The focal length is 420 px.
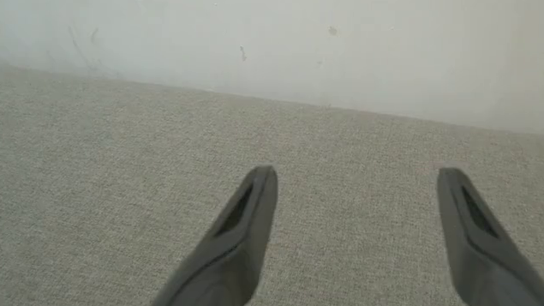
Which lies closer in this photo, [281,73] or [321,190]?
[321,190]

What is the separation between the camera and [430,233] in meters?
0.278

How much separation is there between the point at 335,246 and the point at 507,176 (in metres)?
0.171

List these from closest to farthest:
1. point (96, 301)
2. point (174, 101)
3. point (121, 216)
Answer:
point (96, 301) < point (121, 216) < point (174, 101)

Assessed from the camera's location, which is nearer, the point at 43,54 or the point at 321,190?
the point at 321,190

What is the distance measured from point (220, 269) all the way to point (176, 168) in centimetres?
27.5

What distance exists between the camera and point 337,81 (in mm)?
543

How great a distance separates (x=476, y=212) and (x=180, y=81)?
1.930 feet

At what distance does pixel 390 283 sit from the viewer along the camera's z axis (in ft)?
0.818

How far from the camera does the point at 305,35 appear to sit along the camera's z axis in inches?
20.46

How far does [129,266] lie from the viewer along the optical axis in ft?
0.901

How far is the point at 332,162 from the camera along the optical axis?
0.350 m

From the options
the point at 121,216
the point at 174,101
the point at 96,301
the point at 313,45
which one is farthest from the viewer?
the point at 313,45

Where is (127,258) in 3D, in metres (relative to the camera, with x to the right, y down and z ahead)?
(-0.085, 0.063, 0.279)

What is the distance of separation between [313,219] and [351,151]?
92 millimetres

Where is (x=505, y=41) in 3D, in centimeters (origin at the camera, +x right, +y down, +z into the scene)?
(26.0, -12.5, 43.2)

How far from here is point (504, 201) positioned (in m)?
0.303

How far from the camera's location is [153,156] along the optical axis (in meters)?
0.367

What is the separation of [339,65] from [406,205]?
272mm

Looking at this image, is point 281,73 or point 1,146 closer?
point 1,146

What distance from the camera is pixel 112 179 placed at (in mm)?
343

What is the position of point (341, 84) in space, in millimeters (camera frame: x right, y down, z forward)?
(89, -89, 542)

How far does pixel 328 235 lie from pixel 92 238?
14.8 centimetres
